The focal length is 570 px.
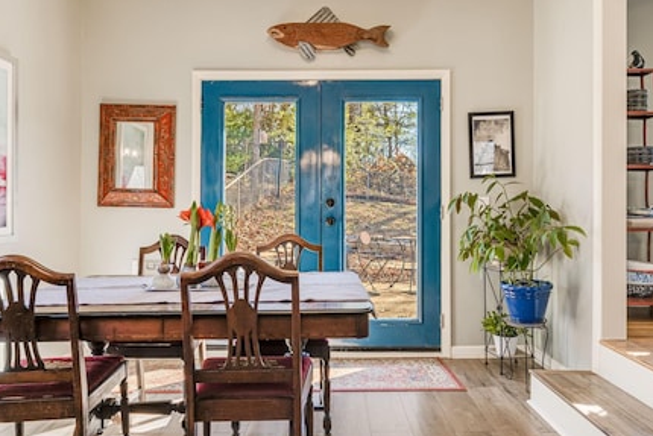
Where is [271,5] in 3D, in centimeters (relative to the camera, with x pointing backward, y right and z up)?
(-428, -42, 160)

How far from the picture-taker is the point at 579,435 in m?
2.62

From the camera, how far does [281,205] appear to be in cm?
433

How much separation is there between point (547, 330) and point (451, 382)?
32.0 inches

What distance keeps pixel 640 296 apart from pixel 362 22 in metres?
2.71

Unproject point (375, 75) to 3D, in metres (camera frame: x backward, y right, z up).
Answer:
(-4.26, 0.37, 1.07)

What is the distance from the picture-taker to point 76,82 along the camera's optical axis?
421 cm

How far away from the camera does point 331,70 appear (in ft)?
14.0

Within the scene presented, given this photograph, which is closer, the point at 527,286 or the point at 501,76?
the point at 527,286

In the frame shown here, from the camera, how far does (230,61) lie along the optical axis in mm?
4285

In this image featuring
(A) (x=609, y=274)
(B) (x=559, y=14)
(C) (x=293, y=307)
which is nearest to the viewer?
(C) (x=293, y=307)

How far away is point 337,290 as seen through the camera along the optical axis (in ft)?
7.95

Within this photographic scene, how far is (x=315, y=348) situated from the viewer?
268cm

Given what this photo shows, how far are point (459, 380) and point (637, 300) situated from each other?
1219 mm

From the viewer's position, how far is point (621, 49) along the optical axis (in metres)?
3.14

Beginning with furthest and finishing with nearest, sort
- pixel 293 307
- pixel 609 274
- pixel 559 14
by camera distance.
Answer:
1. pixel 559 14
2. pixel 609 274
3. pixel 293 307

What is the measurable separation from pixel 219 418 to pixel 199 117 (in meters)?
2.79

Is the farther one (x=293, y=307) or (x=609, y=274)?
(x=609, y=274)

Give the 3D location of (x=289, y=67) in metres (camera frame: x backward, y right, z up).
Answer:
(-4.28, -0.28, 1.13)

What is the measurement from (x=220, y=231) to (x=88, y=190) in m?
2.14

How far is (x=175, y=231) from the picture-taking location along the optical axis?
4.26m

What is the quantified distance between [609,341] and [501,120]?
182 centimetres

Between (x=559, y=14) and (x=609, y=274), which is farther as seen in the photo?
(x=559, y=14)
